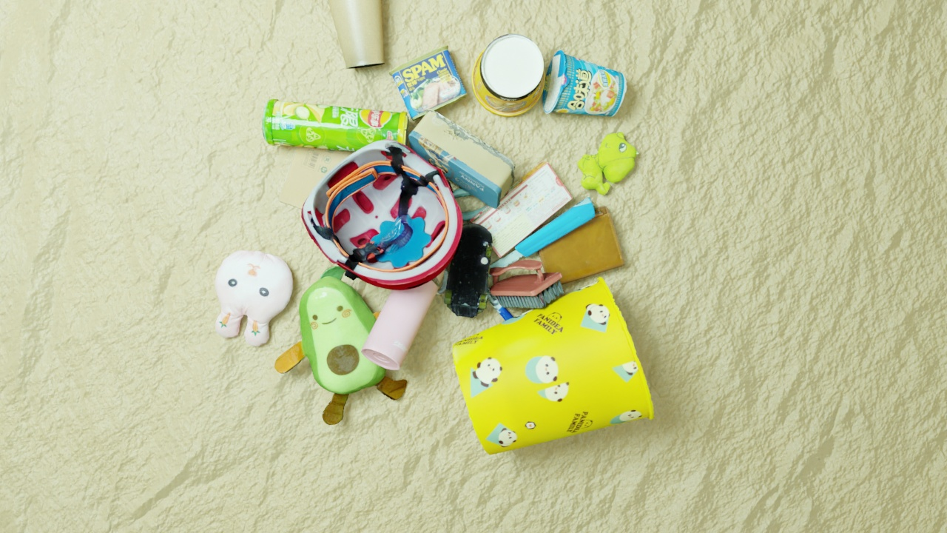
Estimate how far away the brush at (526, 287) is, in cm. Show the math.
Opposite edges: (489, 288), (562, 288)
Real span across the line of sight ≈ 11.5 cm
Apparent span = 562 − 489 = 73 px
Focal length ≈ 680 px
Distance = focal length × real span ÷ apparent span = 680 × 11.5 ÷ 73 = 107.1 cm
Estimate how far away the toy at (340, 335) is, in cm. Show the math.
Opposite edges: (308, 287), (396, 399)
Real span across the line of sight ≈ 22.9 cm
Apparent span = √((396 − 308)² + (399 − 287)²) = 142 px
Distance = focal length × real span ÷ apparent span = 680 × 22.9 ÷ 142 = 109.7 cm
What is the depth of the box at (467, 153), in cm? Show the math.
Opposite edges: (414, 126), (508, 189)
Real span across the line of sight ≈ 17.5 cm
Apparent span = √((508 − 414)² + (189 − 126)²) = 113 px
Distance = focal length × real span ÷ apparent span = 680 × 17.5 ÷ 113 = 105.3 cm
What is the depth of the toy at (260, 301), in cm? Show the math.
Opposite edges: (255, 251), (255, 346)
Real span across the line of sight ≈ 15.4 cm
Apparent span = 346 − 251 = 95 px
Distance = focal length × real span ÷ apparent span = 680 × 15.4 ÷ 95 = 110.2 cm
